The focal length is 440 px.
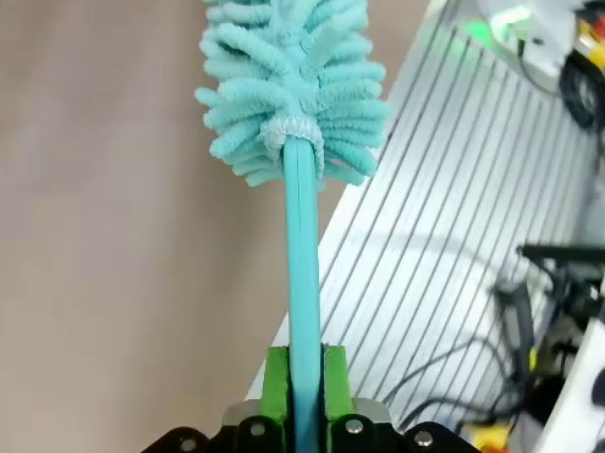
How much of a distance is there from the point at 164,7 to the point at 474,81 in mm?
493

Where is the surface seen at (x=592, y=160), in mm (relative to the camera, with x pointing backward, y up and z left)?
(-744, 136, -574)

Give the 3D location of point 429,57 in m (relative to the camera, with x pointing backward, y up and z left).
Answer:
(-0.628, 0.259, -0.194)

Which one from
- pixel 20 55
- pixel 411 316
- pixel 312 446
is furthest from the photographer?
pixel 411 316

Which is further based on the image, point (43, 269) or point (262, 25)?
point (43, 269)

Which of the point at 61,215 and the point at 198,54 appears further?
the point at 198,54

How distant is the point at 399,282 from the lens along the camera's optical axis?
0.61 m

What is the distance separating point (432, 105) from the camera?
2.058ft

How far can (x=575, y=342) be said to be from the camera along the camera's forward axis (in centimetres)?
63.4

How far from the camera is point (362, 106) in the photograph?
140 millimetres

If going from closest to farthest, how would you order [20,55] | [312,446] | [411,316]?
[312,446], [20,55], [411,316]

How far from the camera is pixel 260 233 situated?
0.41 metres

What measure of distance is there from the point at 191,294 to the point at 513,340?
1.753ft

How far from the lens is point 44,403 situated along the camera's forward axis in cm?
34.2

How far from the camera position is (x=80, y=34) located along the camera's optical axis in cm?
35.1

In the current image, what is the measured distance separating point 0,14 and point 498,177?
707mm

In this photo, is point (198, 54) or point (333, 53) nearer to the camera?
point (333, 53)

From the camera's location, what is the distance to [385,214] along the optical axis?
601 mm

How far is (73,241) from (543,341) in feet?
2.36

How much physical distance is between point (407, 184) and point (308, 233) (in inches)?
20.01

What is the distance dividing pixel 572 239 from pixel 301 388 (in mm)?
786

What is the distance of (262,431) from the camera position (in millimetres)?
101

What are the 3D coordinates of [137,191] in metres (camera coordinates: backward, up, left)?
(-0.372, 0.032, 0.145)
